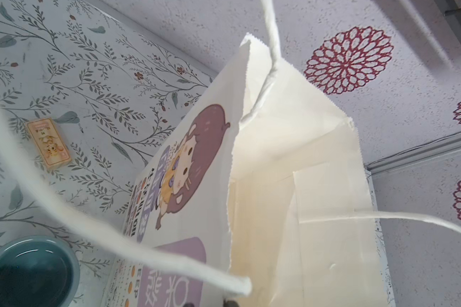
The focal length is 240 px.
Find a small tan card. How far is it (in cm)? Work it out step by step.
Location: (44, 134)
Edges: (38, 120), (60, 165)
Apparent size = √((60 - 38)² + (165 - 120)²) = 50 px
Actual size ≈ 6.2 cm
Depth = focal length × actual size / apparent size = 240 × 6.2 / 50 = 29.8 cm
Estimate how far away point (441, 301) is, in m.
0.65
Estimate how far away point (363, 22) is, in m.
0.44
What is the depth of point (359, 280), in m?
0.16
